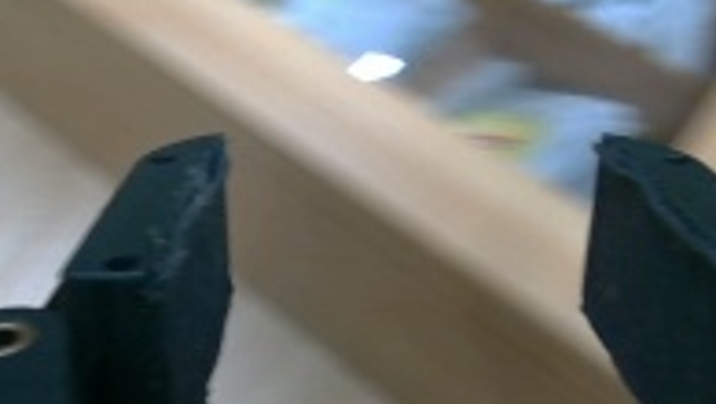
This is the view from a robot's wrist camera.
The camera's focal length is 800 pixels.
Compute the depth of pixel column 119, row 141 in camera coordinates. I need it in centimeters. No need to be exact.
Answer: 21 cm.
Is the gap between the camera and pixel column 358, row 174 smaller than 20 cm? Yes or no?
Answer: yes
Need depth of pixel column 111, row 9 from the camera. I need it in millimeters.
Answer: Approximately 170 mm.
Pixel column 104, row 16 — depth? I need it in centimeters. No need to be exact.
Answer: Depth: 17 cm.
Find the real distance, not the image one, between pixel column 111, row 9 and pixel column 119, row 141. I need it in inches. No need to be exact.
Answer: They're about 2 in apart.
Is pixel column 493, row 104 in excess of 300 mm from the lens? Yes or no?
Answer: no
